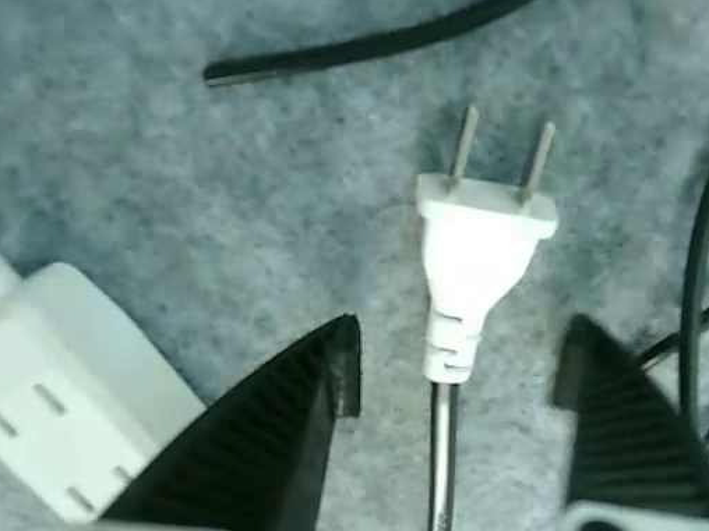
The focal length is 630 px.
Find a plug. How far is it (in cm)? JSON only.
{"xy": [484, 226], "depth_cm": 10.1}
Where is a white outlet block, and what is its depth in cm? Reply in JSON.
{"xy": [62, 386], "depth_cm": 11.0}
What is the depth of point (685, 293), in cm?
11.1
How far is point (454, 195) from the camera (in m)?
0.102
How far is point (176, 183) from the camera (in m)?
0.112
